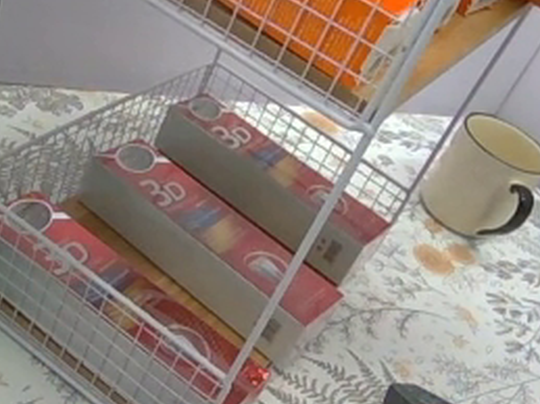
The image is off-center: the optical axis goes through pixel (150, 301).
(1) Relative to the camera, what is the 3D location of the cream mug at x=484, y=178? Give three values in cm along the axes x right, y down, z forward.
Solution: (30.0, -11.1, 73.0)
